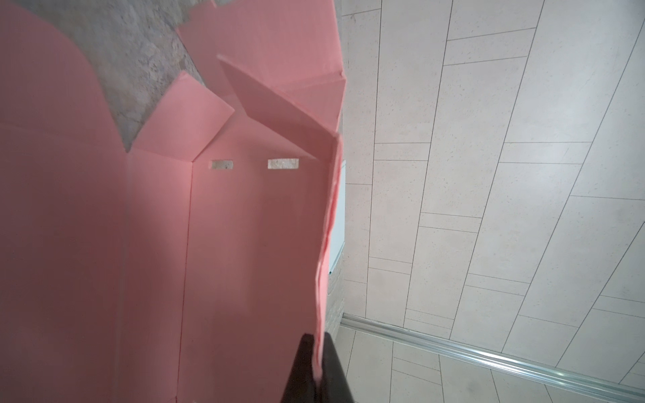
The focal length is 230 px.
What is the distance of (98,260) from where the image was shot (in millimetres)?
104

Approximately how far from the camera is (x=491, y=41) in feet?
1.34

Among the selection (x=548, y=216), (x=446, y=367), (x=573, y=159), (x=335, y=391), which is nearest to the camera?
(x=335, y=391)

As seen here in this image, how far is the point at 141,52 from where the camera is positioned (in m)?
0.12

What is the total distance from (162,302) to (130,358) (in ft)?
0.09

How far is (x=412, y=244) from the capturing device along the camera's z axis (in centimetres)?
62.3

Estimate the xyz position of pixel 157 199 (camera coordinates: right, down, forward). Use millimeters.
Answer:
(-86, -9, 127)

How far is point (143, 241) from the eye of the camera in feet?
0.40

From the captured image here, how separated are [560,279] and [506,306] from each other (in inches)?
5.15

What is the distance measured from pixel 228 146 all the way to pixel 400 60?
0.48 meters

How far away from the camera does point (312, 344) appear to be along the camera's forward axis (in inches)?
3.37

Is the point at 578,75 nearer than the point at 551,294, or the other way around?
the point at 578,75

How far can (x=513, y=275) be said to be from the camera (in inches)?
22.19

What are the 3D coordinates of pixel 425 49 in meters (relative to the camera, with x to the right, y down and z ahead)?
(0.225, -0.307, 0.444)

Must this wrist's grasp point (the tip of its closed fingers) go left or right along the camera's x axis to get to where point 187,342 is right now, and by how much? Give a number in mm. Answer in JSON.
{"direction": "left", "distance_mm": 77}

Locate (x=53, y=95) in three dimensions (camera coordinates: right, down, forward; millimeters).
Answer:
(-97, -44, 86)

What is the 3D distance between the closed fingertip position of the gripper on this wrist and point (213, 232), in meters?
0.09

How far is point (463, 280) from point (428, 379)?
0.28 meters

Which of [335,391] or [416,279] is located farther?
[416,279]

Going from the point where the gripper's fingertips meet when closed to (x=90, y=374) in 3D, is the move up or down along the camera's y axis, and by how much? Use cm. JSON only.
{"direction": "down", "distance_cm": 1.7}

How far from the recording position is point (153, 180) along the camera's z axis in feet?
0.41

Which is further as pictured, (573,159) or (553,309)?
(553,309)

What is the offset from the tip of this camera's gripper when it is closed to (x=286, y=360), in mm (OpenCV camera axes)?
(-12, 20, 25)

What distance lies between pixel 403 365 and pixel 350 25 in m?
0.84

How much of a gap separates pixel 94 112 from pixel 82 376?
0.11m

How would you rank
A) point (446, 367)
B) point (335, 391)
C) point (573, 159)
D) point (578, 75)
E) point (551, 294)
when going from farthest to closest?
point (446, 367)
point (551, 294)
point (573, 159)
point (578, 75)
point (335, 391)

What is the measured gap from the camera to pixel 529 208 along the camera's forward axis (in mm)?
495
